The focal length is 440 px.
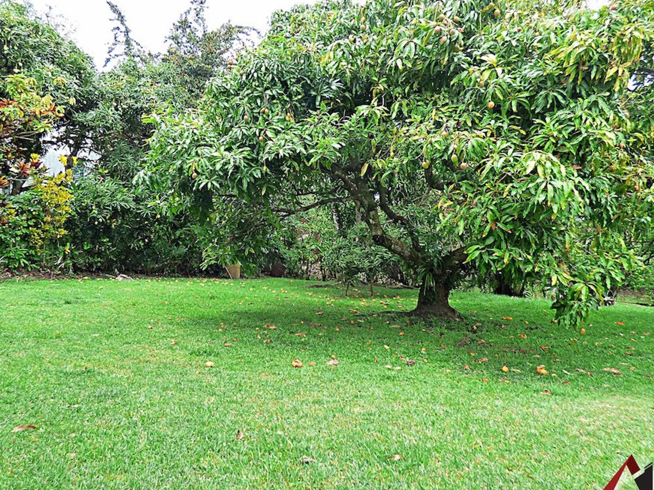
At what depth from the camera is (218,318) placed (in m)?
5.62

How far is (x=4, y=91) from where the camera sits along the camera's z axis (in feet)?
27.4

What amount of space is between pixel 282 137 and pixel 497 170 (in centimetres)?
184

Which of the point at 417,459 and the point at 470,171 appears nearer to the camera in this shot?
the point at 417,459

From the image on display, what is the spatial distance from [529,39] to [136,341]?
466 centimetres

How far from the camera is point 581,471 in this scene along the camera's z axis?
232cm

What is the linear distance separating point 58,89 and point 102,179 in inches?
84.2

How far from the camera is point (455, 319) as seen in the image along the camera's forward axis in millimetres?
6034

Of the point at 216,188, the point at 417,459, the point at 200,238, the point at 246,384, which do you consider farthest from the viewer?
the point at 200,238

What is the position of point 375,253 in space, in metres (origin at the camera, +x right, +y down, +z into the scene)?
(0.83, 0.14, 7.95)

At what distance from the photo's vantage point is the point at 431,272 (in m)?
5.89

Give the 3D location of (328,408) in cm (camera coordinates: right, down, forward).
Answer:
(0, 109, 301)

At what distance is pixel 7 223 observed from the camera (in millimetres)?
7682

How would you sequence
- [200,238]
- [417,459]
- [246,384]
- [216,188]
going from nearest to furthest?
[417,459] < [246,384] < [216,188] < [200,238]

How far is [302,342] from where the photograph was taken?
4.75m

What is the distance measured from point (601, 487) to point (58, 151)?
1391 cm

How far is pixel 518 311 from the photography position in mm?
7454

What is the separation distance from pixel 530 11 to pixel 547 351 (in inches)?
142

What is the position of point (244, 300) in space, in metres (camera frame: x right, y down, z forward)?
(-1.40, 0.92, 7.27)

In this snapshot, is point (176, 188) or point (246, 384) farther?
point (176, 188)

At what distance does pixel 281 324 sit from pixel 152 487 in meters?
3.63

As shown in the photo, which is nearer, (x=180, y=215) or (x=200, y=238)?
(x=200, y=238)

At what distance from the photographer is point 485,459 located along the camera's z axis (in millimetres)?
2414
